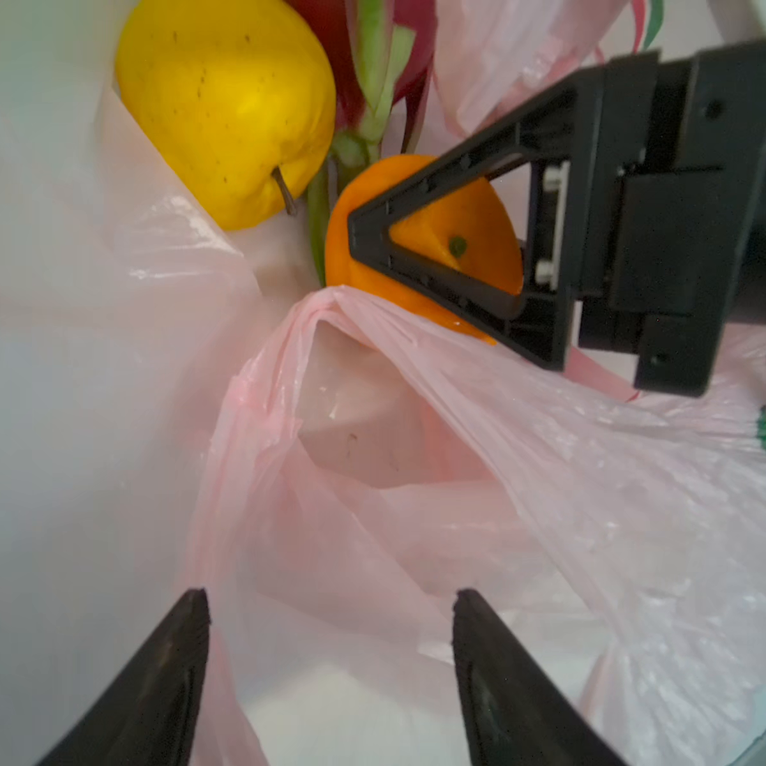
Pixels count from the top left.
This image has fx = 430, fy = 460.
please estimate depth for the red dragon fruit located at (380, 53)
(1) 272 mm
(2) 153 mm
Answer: 2
